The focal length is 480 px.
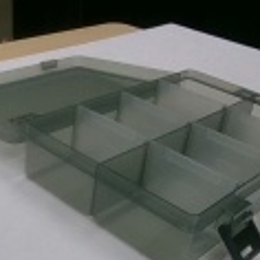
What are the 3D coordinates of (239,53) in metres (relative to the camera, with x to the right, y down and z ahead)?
(0.137, -0.096, 0.665)

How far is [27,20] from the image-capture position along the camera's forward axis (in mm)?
1523

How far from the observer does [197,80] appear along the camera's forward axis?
436mm

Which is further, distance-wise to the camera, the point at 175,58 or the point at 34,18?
the point at 34,18

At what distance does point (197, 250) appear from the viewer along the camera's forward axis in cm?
26.3

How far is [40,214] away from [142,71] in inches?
11.56

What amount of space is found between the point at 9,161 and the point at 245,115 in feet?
0.572

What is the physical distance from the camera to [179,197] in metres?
0.295

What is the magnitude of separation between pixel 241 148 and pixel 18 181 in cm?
14.5

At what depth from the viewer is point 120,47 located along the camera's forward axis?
61.6 cm

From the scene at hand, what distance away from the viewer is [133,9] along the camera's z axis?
1485 millimetres

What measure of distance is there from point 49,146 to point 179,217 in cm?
9.3

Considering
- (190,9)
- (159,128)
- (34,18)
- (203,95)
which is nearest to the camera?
(159,128)

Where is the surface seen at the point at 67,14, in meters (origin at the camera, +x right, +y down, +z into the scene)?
(-0.210, -0.374, 1.590)

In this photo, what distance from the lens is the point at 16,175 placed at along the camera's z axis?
12.52 inches

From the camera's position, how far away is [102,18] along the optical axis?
1587 millimetres

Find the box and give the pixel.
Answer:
[177, 150]

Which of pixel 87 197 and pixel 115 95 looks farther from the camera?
pixel 115 95
